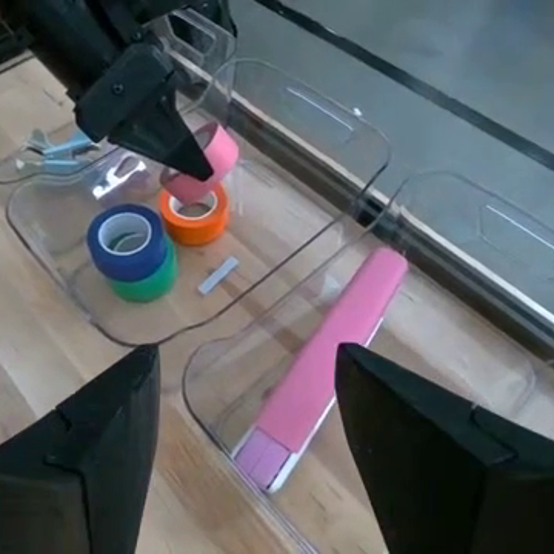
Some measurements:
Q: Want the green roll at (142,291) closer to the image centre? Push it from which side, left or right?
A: Left.
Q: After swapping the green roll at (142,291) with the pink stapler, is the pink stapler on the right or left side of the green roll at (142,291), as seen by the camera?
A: Left.
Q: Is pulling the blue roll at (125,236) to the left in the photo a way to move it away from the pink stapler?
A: Yes.
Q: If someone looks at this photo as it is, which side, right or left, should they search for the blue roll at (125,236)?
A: Left.
